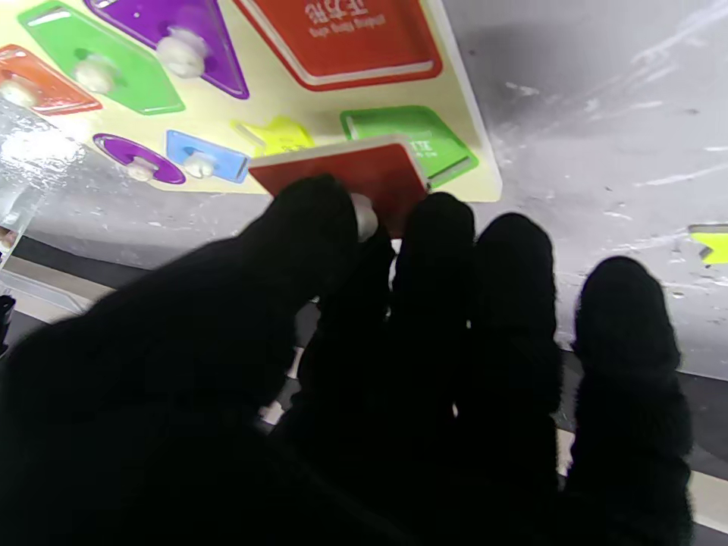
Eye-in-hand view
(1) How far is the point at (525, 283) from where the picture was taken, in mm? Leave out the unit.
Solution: 100
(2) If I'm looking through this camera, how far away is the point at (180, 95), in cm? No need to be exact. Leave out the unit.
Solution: 16
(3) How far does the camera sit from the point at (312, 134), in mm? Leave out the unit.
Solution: 162
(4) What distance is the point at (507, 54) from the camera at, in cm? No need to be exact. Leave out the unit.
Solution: 11
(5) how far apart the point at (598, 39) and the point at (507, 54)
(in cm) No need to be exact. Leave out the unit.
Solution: 2
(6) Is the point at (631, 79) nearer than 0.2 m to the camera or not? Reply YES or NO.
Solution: YES
